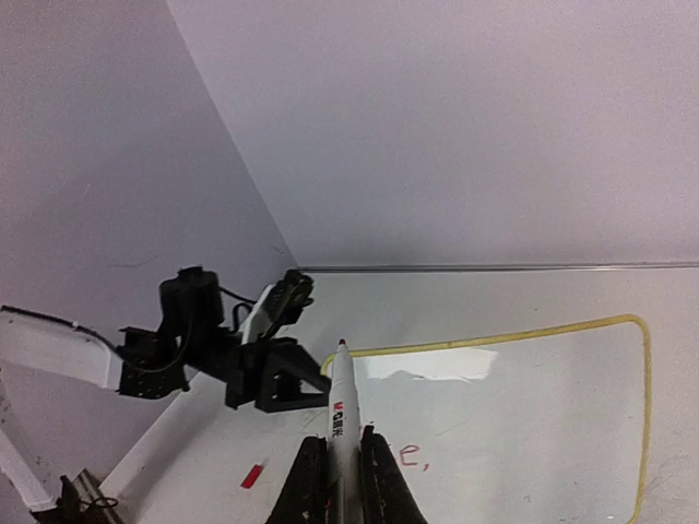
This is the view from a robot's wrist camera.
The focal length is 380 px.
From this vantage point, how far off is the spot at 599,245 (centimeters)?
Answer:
55.6 cm or so.
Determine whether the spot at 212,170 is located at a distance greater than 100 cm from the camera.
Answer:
No.
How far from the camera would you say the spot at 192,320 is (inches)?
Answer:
Estimated at 14.7 in.
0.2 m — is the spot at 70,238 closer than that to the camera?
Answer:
No.
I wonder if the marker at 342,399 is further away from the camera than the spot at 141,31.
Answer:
No.
